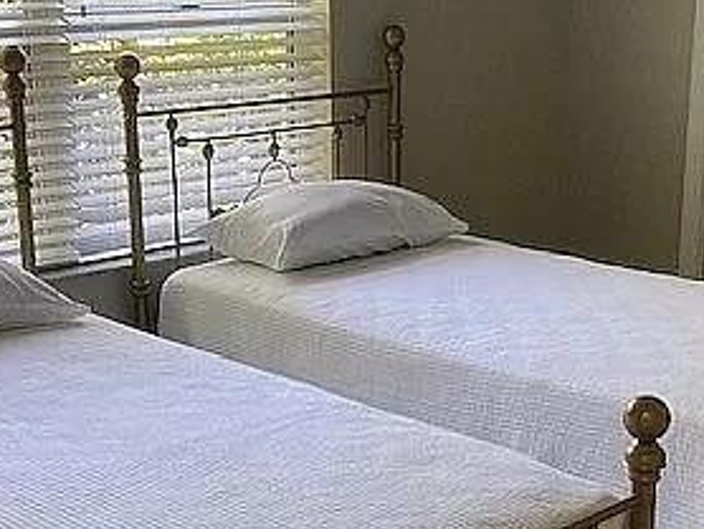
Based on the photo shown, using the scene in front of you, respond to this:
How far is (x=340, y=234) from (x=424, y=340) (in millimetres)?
688

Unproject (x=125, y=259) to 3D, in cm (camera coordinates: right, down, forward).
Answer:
(-60, -1, 354)

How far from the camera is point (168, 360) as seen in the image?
2672 millimetres

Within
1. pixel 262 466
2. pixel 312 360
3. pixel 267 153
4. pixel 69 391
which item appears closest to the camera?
pixel 262 466

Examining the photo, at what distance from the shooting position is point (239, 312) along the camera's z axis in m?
3.25

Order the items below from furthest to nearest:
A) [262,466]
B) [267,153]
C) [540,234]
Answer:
[540,234]
[267,153]
[262,466]

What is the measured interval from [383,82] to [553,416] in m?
1.74

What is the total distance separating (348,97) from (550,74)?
0.93m

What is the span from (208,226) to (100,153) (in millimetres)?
345

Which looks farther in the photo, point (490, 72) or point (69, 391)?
point (490, 72)

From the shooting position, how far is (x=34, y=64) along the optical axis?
3269mm

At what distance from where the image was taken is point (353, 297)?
125 inches

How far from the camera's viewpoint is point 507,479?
6.67ft

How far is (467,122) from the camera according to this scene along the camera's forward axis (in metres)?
4.31

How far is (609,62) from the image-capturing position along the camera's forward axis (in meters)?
4.52

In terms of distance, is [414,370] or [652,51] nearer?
[414,370]

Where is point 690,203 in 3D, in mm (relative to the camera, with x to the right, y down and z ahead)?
(1085, -192, 4373)

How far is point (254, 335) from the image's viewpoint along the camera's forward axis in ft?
10.5

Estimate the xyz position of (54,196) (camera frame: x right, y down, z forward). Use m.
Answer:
(-0.74, -0.17, 3.37)

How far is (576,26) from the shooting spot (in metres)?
4.59

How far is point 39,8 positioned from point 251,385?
1.24 meters

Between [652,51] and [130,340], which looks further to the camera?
[652,51]

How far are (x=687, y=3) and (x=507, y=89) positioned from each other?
61 centimetres
